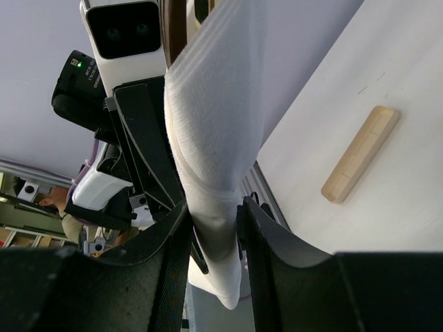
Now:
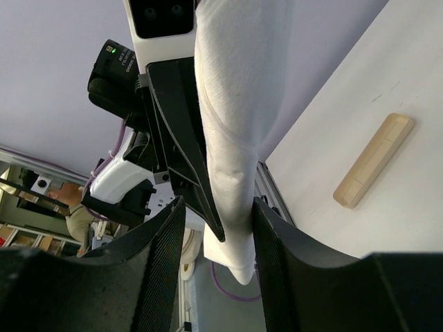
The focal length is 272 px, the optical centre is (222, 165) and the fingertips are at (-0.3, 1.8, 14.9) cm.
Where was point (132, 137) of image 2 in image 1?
[104, 149]
